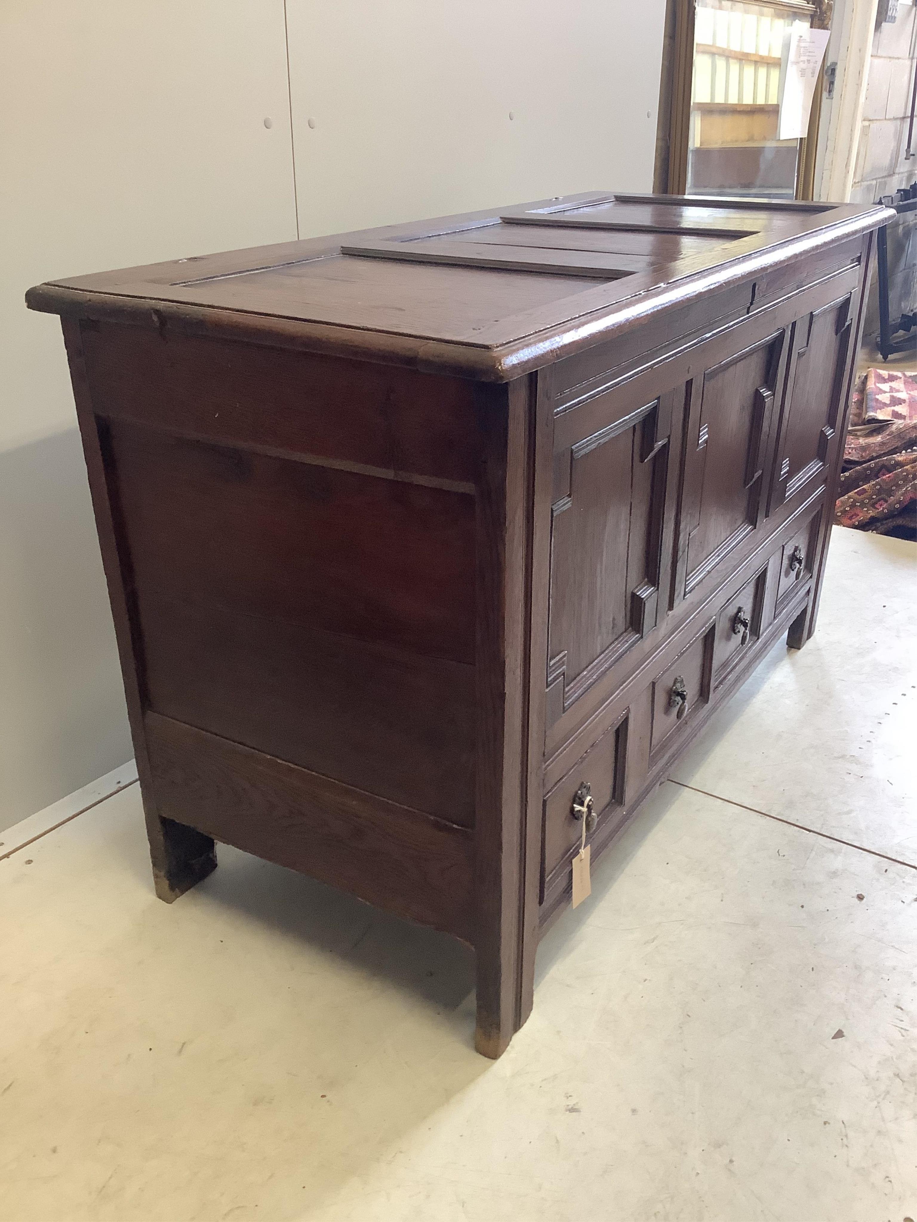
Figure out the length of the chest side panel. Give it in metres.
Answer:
0.66
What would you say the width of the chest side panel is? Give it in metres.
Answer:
0.46
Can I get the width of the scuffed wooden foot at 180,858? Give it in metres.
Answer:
0.09
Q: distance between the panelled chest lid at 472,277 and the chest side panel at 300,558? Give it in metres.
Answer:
0.46
